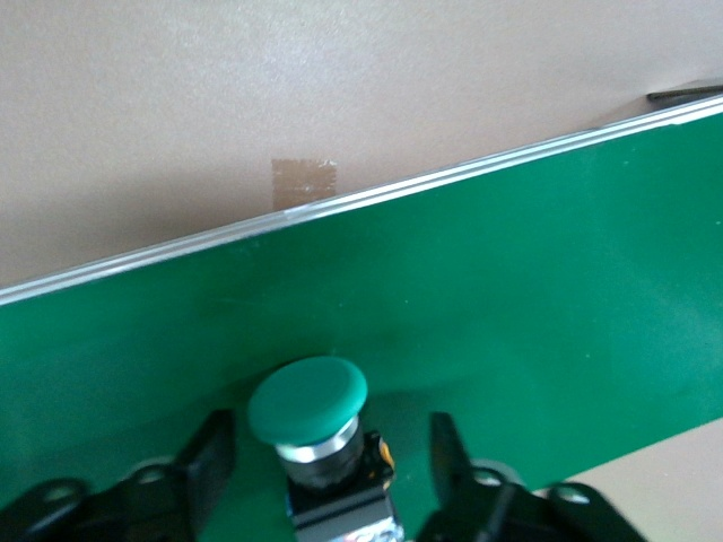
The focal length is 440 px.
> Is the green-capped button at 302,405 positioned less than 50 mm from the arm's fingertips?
Yes
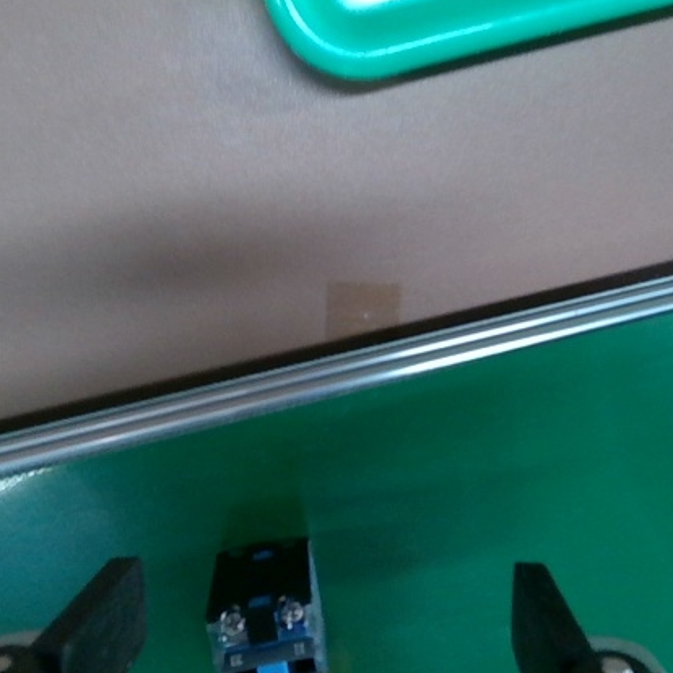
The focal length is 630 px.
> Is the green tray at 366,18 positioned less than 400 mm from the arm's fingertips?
Yes
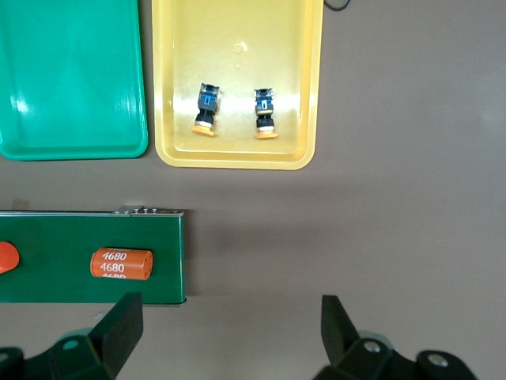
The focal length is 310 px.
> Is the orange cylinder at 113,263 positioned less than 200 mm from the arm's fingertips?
No
